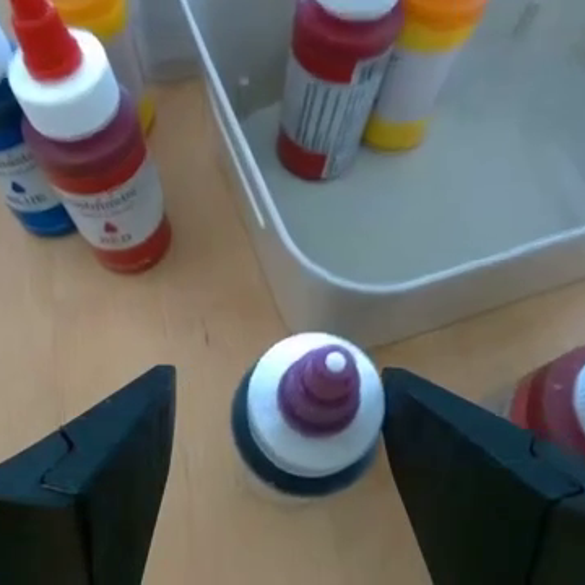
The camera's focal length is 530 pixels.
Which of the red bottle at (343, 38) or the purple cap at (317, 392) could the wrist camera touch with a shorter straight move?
the purple cap
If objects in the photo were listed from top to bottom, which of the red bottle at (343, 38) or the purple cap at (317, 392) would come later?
the purple cap
